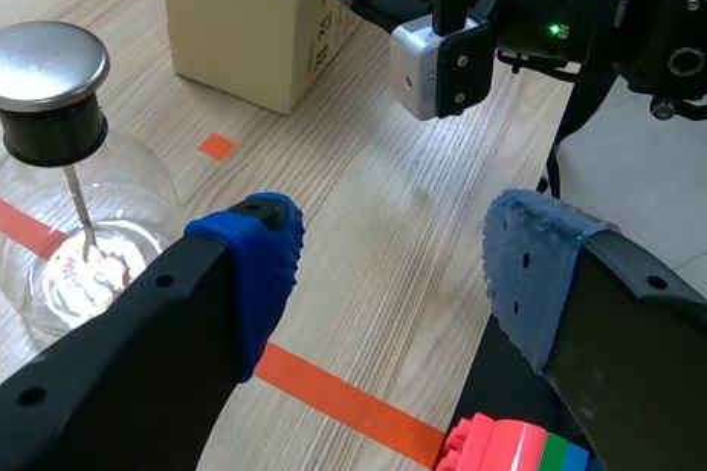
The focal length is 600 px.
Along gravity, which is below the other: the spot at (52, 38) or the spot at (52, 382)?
spot at (52, 38)
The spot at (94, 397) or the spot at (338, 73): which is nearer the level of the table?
spot at (338, 73)
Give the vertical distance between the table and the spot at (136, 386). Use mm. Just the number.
222
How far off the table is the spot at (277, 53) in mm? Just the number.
52
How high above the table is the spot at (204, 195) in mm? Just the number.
0
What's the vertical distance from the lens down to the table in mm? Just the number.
310
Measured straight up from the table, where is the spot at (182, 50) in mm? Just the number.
25
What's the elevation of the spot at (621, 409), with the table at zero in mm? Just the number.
214
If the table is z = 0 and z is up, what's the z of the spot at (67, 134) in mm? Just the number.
128
